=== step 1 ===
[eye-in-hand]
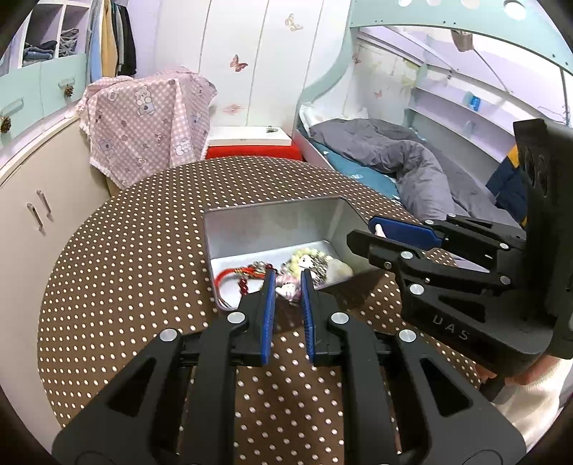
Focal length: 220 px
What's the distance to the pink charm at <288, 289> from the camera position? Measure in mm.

124 mm

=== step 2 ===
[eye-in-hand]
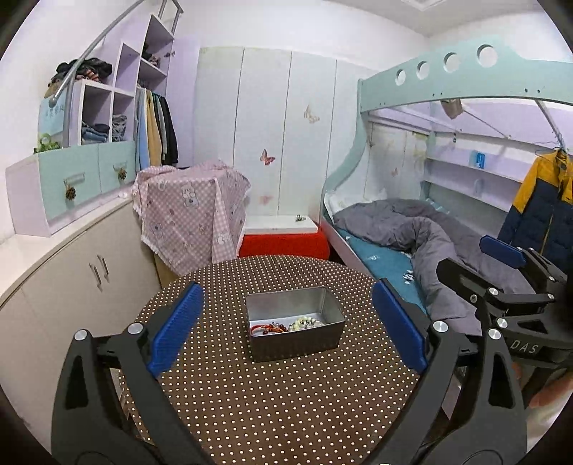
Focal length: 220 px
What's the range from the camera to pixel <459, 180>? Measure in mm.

1512 mm

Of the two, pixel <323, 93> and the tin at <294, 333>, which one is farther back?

Pixel <323, 93>

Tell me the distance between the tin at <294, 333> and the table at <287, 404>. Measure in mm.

108 mm

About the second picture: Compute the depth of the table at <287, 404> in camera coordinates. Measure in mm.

219 mm

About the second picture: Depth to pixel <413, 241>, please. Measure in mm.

1177 mm

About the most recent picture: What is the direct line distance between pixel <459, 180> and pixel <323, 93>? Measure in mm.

1423 mm

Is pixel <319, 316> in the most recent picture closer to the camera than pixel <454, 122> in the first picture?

Yes

